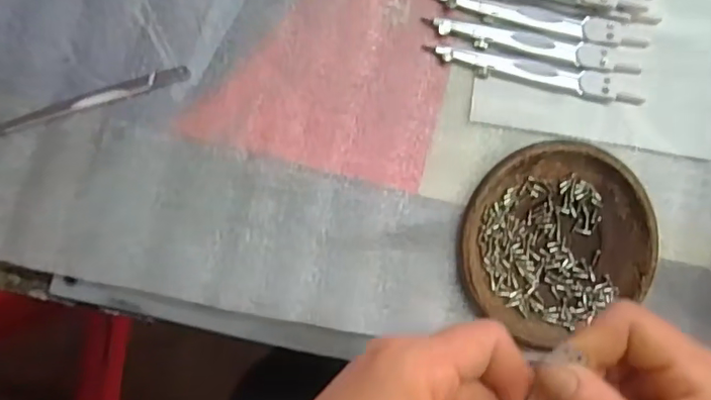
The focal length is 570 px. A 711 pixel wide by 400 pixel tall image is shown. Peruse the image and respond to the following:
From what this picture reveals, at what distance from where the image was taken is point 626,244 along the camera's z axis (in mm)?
305

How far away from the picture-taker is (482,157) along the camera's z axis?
321 mm

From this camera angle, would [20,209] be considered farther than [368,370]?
Yes

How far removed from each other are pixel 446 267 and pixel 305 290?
0.076m

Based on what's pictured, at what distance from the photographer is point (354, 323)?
307 millimetres

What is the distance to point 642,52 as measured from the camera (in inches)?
12.38

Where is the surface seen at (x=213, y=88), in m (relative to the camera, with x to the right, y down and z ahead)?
(-0.072, -0.060, 0.329)

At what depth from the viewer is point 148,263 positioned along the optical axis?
1.036 feet

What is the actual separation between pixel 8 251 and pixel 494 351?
0.812 feet

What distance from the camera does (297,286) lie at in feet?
1.019

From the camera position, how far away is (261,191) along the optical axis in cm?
32.0

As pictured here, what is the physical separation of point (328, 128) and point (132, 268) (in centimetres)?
11.9

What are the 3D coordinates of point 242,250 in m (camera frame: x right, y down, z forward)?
(-0.054, 0.026, 0.314)

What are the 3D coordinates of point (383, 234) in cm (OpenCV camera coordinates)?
(1.8, 1.9, 31.8)

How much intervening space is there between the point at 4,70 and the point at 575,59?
303 millimetres

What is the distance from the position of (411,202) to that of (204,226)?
10.6 centimetres

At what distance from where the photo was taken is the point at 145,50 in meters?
0.334

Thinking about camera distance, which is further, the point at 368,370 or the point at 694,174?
the point at 694,174

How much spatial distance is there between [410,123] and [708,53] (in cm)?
18.7

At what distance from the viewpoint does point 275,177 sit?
1.055 ft

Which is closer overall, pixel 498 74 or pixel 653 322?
pixel 653 322
